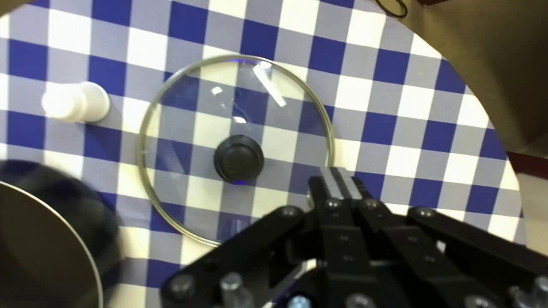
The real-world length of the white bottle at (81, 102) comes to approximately 74mm.
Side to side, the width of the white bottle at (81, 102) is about 44mm.
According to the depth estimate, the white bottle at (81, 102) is 332mm from the camera.
